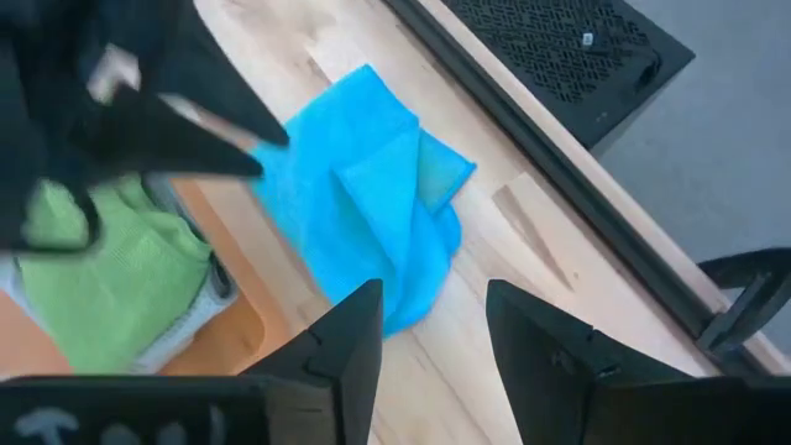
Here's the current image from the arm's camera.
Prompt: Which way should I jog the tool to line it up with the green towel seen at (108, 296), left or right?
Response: left

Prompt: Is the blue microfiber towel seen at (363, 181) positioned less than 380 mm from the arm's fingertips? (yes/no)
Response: yes

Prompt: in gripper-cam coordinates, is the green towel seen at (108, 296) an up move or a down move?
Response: down

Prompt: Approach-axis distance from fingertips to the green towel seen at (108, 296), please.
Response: 167 mm

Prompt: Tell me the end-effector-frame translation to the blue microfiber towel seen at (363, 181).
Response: left: 41 mm / down: 34 mm / forward: 254 mm

